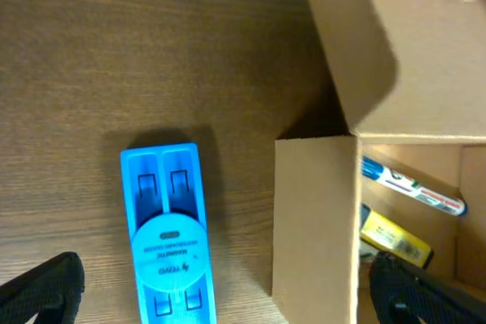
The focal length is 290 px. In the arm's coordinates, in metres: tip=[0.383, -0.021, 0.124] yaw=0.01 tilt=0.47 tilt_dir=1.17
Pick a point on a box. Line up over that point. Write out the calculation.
Box: at (421, 54)
Going straight down, the gripper lands at: (196, 206)
Error right in the image ~ 0.128 m
Error up in the image ~ 0.098 m
Image right, in the arm's axes = (cos(yaw), sin(yaw)) = (cos(0.01), sin(0.01)) = (1.000, 0.010)
Image up, in the arm's axes = (-sin(yaw), cos(yaw)) = (-0.010, 1.000)
Move = error right * image right + error up * image up = 0.128 * (1.000, 0.010) + 0.098 * (-0.010, 1.000) = (0.127, 0.099) m
Target = tip + move = (0.383, -0.021) + (0.127, 0.099) = (0.510, 0.078) m
Distance to move = sqrt(0.127**2 + 0.099**2) = 0.161 m
Already lined up (within 0.02 m)? 0.161 >= 0.02, so no
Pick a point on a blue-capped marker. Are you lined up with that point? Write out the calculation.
Blue-capped marker: at (377, 172)
Going straight down, the gripper lands at: (196, 206)
Error right in the image ~ 0.151 m
Error up in the image ~ 0.022 m
Image right, in the arm's axes = (cos(yaw), sin(yaw)) = (cos(0.01), sin(0.01)) = (1.000, 0.010)
Image up, in the arm's axes = (-sin(yaw), cos(yaw)) = (-0.010, 1.000)
Move = error right * image right + error up * image up = 0.151 * (1.000, 0.010) + 0.022 * (-0.010, 1.000) = (0.151, 0.024) m
Target = tip + move = (0.383, -0.021) + (0.151, 0.024) = (0.534, 0.003) m
Distance to move = sqrt(0.151**2 + 0.024**2) = 0.153 m
Lined up (within 0.02 m)? 0.153 >= 0.02, so no
